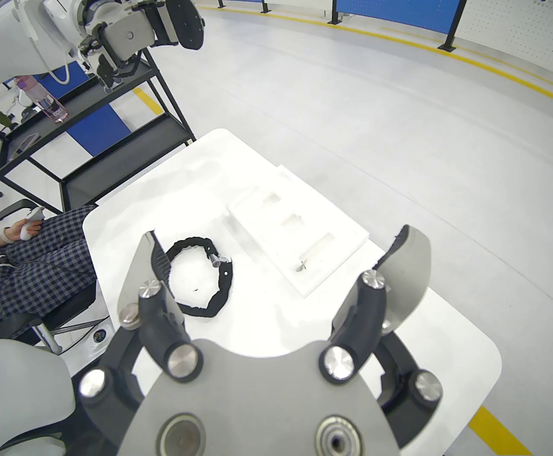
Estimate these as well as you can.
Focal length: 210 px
**Question:** Give me the depth of the bench seen at (432,337).
**Answer:** 0.37 meters

**Question:** Give me the depth of the spot at (267,16).
**Answer:** 3.25 meters

**Question:** Give me the depth of the spot at (466,411).
**Answer:** 0.31 meters

